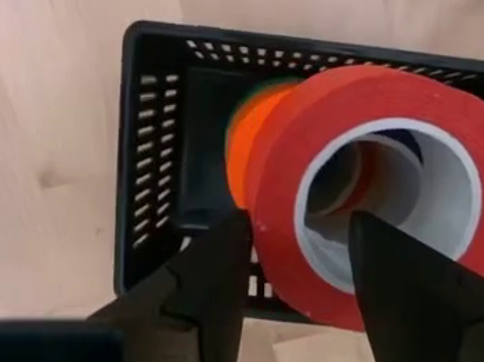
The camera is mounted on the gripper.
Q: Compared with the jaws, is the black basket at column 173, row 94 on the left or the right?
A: left
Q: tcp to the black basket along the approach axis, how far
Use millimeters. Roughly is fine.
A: roughly 102 millimetres
